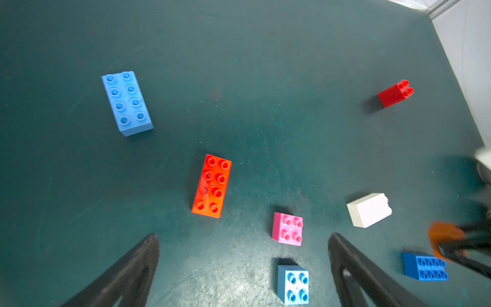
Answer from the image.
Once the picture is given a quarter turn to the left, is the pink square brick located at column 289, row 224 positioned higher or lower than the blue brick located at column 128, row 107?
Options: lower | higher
higher

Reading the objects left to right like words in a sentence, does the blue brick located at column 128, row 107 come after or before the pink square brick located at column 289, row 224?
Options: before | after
before

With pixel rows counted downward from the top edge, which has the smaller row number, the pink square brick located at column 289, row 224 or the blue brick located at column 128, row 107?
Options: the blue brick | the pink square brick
the blue brick

